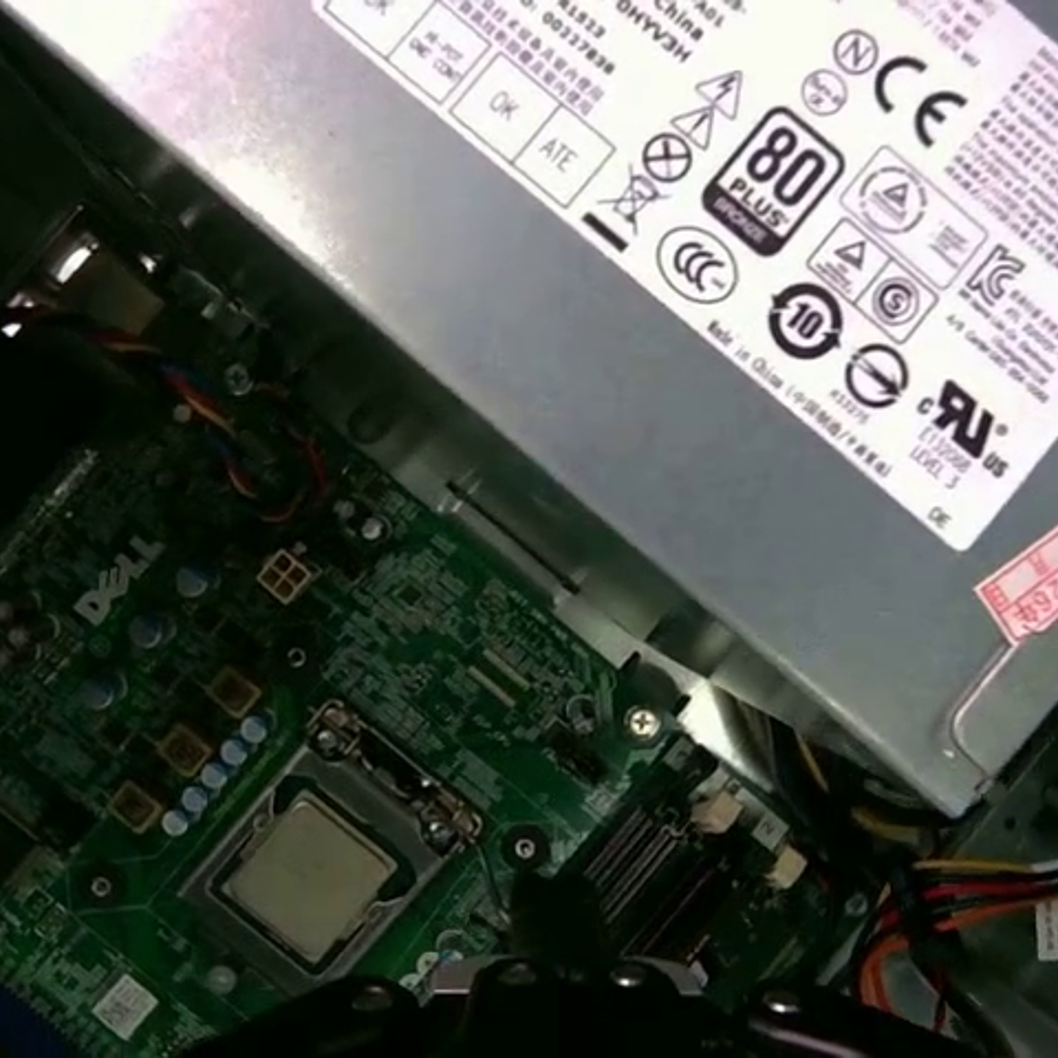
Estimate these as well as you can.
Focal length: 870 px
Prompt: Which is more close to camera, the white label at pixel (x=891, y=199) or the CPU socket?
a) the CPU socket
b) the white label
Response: b

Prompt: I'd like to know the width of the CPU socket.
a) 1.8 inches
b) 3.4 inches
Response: a

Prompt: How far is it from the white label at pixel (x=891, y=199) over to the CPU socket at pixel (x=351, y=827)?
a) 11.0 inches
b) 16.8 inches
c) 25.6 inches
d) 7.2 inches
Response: d

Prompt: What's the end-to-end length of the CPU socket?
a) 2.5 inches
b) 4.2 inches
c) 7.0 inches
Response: a

